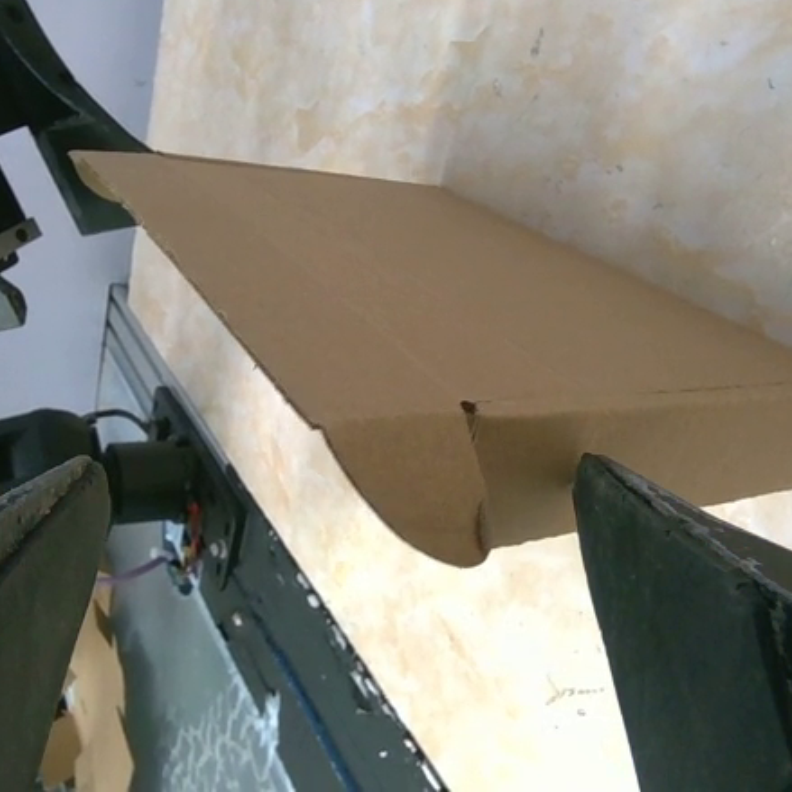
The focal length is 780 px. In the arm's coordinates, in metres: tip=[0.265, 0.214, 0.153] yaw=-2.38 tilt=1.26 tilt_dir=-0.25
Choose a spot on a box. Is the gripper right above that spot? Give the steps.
Box: pixel (480, 358)
Where the gripper would land: (761, 456)
Offset right in the image ≈ 0.007 m (measured in the arm's xy plane; from this camera angle, the point appears left of the landing spot)
Offset up in the image ≈ 0.022 m
Image right, in the arm's axes = (cos(yaw), sin(yaw)) = (cos(-2.38), sin(-2.38)) = (-0.724, -0.690)
Image up, in the arm's axes = (-sin(yaw), cos(yaw)) = (0.690, -0.724)
Move = offset right · image right + offset up · image up = 0.007 · (-0.724, -0.690) + 0.022 · (0.690, -0.724) = (0.010, -0.021) m
Goal = tip + move = (0.265, 0.214) + (0.010, -0.021) = (0.275, 0.193) m
Distance to move = √(0.010² + (-0.021)²) = 0.023 m
Lined up (within 0.02 m)? 0.023 ≥ 0.02, so no
